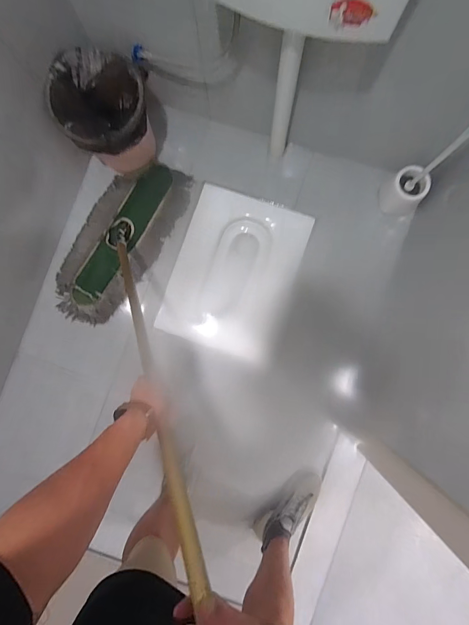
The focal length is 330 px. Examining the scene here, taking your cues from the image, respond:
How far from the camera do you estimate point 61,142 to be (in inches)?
40.80

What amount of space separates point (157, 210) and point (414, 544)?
1725 millimetres

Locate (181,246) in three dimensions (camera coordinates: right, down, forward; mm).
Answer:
(-190, -238, 1191)

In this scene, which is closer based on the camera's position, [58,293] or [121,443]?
[121,443]

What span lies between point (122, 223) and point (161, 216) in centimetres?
13.5

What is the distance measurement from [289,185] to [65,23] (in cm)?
80.8

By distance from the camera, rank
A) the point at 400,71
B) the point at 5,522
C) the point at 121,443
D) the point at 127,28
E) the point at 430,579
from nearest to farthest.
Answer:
1. the point at 5,522
2. the point at 121,443
3. the point at 400,71
4. the point at 127,28
5. the point at 430,579

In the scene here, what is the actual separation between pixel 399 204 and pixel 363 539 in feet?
4.883

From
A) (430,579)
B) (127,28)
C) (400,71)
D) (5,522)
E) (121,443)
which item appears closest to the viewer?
(5,522)

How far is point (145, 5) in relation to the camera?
3.367 feet

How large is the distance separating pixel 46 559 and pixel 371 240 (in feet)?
3.862

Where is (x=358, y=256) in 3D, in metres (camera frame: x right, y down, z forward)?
(0.451, -0.204, 1.212)

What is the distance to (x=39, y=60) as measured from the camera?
87.8 cm

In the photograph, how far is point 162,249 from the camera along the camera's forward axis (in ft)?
3.885

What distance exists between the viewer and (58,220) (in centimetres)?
116.3

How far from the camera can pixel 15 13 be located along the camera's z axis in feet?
2.593

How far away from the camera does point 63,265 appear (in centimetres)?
118.1

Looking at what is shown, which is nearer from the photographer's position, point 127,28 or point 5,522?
point 5,522

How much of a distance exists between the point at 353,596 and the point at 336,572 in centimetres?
10.4

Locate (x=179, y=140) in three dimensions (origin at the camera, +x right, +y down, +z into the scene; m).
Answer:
(-0.194, -0.612, 1.186)

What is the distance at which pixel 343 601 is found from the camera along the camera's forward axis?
150.5 cm

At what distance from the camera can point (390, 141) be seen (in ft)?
3.188

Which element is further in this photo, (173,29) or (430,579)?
(430,579)
